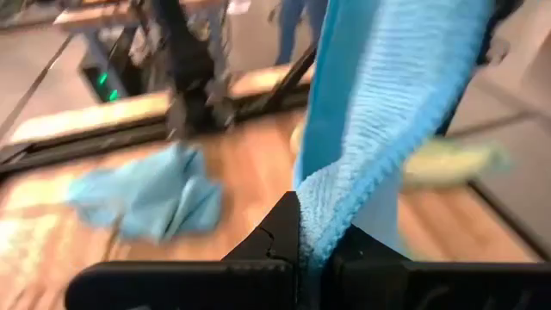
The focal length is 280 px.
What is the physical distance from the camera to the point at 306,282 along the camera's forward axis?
0.072m

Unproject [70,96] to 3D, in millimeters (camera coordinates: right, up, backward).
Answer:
(-1783, 529, -2372)

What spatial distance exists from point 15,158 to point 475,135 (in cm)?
206.8

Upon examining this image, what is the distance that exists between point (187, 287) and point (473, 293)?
0.122ft

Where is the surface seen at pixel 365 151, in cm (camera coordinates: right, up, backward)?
(2.6, 0.2, -8.4)

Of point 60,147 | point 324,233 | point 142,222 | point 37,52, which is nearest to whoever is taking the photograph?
point 324,233

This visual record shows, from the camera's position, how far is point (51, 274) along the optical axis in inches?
14.23

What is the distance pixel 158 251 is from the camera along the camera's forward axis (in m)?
0.371

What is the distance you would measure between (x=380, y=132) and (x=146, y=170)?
40.4 centimetres

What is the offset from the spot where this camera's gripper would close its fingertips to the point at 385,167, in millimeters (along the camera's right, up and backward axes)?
(20, 16, 32)

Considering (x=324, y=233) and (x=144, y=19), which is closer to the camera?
(x=324, y=233)

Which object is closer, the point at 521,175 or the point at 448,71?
the point at 448,71

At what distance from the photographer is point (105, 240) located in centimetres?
39.1

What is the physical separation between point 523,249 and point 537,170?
5.125ft

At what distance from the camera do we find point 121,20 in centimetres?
129.5

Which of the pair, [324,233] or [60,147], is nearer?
[324,233]

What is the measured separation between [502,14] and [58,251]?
2.790ft

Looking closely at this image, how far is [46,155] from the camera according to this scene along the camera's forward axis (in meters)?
0.522

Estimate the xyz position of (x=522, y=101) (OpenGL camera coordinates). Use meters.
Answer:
(1.672, 0.386, -1.886)

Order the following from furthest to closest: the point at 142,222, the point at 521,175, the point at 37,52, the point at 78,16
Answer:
the point at 37,52 > the point at 521,175 > the point at 78,16 > the point at 142,222

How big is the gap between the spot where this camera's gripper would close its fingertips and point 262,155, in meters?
0.380

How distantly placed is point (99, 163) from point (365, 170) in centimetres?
55.9

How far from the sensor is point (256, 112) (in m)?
0.560

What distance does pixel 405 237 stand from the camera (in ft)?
1.160

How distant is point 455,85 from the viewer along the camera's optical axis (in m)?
0.080

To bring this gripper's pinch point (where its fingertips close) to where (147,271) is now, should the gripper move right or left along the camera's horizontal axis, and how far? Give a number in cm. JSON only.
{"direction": "left", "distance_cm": 2.6}

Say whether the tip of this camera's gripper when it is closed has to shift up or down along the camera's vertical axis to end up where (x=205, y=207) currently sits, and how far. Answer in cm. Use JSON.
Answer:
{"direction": "down", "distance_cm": 5.3}
